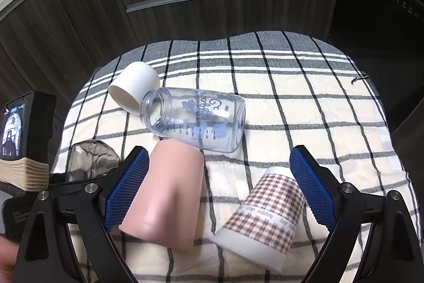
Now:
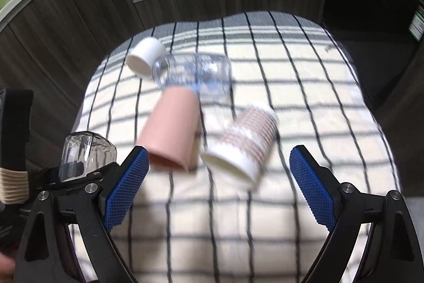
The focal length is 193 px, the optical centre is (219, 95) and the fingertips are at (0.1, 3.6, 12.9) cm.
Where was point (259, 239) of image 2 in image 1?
out of view
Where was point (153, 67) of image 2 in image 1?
[142, 103]
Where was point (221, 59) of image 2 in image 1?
[230, 99]
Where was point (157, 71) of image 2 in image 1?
[147, 108]
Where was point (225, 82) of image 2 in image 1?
[237, 129]
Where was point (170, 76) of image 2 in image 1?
[164, 115]
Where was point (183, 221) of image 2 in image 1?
out of view
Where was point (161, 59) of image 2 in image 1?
[152, 94]
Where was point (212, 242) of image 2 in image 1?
out of view
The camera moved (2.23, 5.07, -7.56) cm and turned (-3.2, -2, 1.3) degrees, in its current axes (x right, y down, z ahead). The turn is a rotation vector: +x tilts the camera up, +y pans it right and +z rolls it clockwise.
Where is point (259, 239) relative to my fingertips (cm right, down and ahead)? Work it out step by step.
In image 1: out of view, so can't triangulate
Depth ≈ 18.4 cm
Right of the camera ≈ 4.9 cm
Down from the camera ≈ 17.6 cm
From the fingertips = (right, down, depth) − fingertips = (4.9, 17.6, 18.4) − (0.1, 3.6, 12.9) = (4.8, 14.0, 5.5) cm
Is that point where the fingertips would close? no
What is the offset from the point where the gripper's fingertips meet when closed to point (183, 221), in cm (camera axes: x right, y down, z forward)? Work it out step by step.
In image 1: out of view, so can't triangulate
Depth ≈ 21.0 cm
Right of the camera ≈ -4.8 cm
Down from the camera ≈ 16.5 cm
From the fingertips = (right, down, depth) − fingertips = (-4.8, 16.5, 21.0) − (0.1, 3.6, 12.9) = (-4.9, 12.9, 8.1) cm
Is that point where the fingertips would close? no
